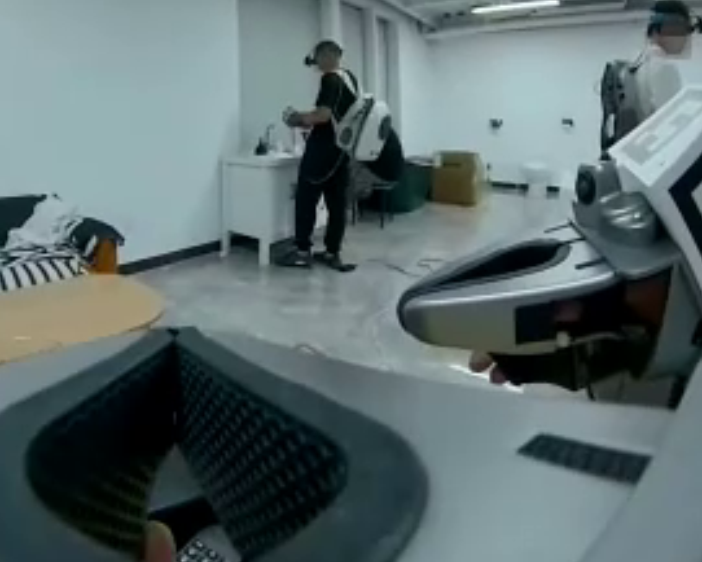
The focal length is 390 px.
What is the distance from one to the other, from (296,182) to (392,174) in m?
1.466

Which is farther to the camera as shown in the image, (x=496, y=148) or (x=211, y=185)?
(x=496, y=148)

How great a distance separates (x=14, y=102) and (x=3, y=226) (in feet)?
2.376

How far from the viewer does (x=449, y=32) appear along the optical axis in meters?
5.689

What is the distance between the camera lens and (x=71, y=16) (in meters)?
1.512

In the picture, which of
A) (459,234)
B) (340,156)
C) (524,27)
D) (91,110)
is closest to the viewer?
(91,110)

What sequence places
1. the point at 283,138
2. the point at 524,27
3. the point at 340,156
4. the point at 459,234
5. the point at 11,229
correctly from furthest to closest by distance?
the point at 524,27, the point at 459,234, the point at 283,138, the point at 340,156, the point at 11,229

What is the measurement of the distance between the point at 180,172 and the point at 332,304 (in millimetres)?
1419

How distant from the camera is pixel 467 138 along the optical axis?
6.343 metres

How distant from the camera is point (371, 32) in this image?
4787mm

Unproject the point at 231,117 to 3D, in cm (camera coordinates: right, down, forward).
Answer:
(-90.2, -130.2, 292.7)

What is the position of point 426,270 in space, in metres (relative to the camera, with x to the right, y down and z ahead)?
(0.564, -0.069, 3.244)

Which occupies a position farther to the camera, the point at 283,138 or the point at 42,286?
the point at 283,138

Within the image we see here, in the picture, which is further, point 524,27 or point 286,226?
point 524,27

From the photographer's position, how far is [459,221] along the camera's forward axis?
4759 millimetres

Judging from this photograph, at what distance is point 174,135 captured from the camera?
2.471 meters

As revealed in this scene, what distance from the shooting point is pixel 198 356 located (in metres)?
0.102

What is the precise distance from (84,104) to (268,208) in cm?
153.8

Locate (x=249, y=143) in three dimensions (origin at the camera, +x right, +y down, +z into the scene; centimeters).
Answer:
(-83.6, -118.7, 328.6)

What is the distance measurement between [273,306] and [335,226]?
0.923 m

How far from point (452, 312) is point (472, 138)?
6744 mm

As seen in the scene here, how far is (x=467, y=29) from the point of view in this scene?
563.6 centimetres

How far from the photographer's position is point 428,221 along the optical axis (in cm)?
465.9
